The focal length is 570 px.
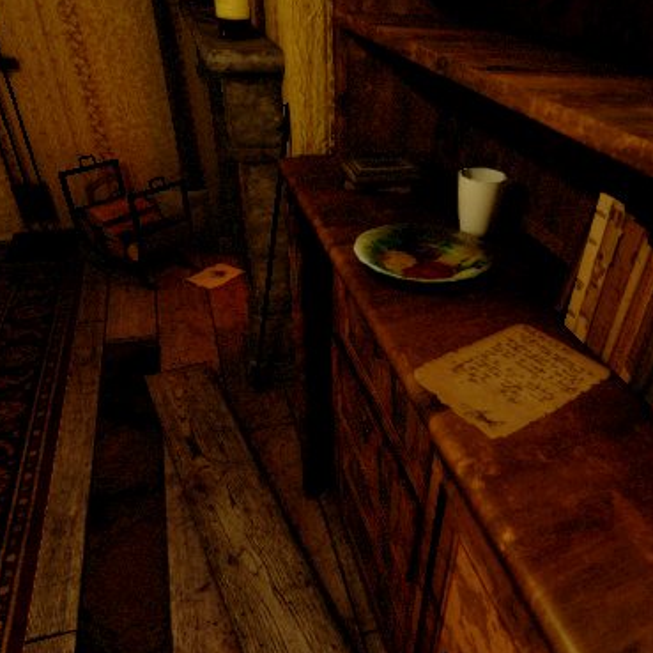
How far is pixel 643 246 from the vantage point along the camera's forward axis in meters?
0.82

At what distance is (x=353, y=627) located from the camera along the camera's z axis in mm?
1492

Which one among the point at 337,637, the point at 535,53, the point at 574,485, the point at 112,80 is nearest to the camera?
the point at 574,485

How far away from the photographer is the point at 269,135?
2037mm

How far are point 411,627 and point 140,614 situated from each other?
87 cm

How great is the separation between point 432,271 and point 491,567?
2.17 feet

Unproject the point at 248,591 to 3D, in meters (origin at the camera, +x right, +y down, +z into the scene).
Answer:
(-0.22, 0.76, 1.56)

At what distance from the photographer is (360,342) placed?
134 cm

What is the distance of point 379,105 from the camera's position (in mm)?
1804

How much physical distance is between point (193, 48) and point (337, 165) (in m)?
1.96

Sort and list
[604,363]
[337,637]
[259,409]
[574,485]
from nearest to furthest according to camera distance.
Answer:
1. [574,485]
2. [604,363]
3. [337,637]
4. [259,409]

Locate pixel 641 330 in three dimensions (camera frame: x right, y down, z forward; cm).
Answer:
(49, 1, 83)

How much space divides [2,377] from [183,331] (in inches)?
29.4

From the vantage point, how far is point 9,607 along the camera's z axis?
1597 millimetres

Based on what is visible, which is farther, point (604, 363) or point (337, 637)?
point (337, 637)

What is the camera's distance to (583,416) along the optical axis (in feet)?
2.64

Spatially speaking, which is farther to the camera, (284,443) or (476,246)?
(284,443)

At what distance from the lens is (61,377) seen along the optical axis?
2.52 m

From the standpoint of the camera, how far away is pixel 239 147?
6.67ft

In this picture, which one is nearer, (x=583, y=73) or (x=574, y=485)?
(x=574, y=485)

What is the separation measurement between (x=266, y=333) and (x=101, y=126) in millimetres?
1821

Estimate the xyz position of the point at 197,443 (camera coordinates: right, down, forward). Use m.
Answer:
(-0.46, 0.44, 2.10)

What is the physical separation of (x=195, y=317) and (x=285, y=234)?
3.01ft
